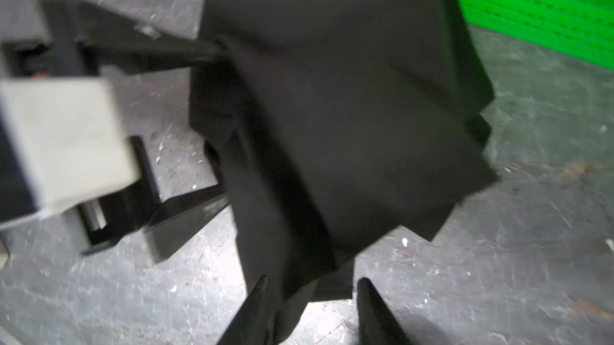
In the gripper's frame, the green basket seen at <572, 0> sits relative to its pointing line, up or down, at 104 millimetres up.
The green basket seen at <572, 0> is at a depth of 139 millimetres.
Measured left/right from the fingertips, the green basket seen at <572, 0> sits 153 millimetres to the right.
